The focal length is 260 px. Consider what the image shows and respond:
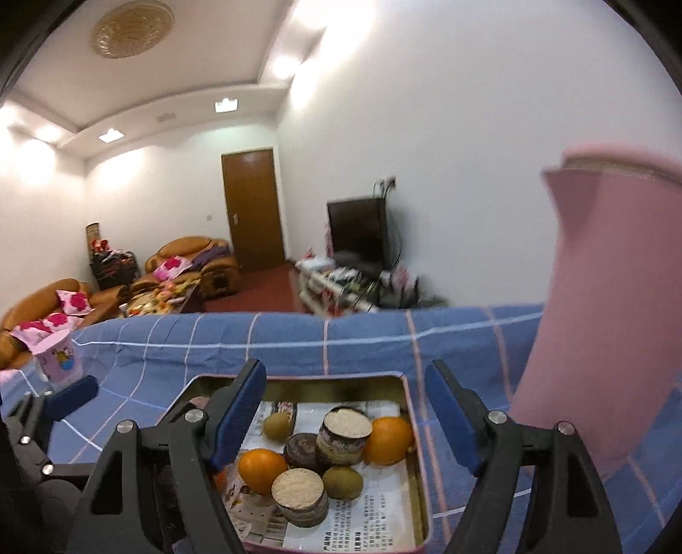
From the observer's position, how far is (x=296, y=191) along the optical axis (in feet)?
10.920

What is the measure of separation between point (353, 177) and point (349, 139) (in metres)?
0.325

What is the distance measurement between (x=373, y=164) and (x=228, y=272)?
7.504ft

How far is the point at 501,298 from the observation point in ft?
3.250

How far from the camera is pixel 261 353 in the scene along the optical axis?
26.9 cm

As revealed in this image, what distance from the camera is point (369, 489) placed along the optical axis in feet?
0.482

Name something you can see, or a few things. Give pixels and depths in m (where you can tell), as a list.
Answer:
- tin (409, 400)
- dark round fruit (302, 449): 0.163 m

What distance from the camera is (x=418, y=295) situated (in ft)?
4.211

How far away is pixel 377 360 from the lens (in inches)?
9.68

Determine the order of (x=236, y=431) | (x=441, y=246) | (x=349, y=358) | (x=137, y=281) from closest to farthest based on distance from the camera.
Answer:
(x=236, y=431)
(x=349, y=358)
(x=441, y=246)
(x=137, y=281)

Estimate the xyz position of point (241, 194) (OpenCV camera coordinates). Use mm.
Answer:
(-1692, -1622, 3869)

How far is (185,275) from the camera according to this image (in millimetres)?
2839

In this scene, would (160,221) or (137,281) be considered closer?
(137,281)

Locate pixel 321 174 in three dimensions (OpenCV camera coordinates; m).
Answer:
(-0.230, -1.215, 2.470)

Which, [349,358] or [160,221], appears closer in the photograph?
[349,358]

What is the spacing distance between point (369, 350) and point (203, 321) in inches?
8.53

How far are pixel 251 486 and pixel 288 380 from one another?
0.330 feet

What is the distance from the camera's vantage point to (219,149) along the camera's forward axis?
3.508 metres
